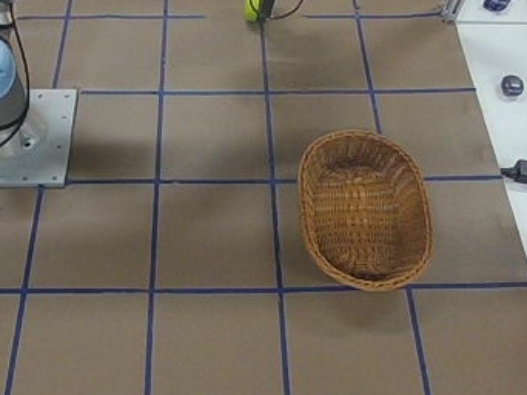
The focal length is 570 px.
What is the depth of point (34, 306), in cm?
105.1
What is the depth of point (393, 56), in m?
1.347
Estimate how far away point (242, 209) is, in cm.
115.0
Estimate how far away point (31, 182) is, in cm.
117.9
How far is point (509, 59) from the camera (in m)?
1.446
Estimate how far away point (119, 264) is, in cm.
108.8
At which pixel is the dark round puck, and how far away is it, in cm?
(510, 85), 138.5 cm
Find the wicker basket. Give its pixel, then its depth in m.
(365, 201), 1.133 m
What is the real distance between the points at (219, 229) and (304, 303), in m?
0.219
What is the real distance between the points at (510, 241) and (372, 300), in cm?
31.3
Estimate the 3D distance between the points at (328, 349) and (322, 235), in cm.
21.8
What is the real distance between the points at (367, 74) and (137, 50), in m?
0.545
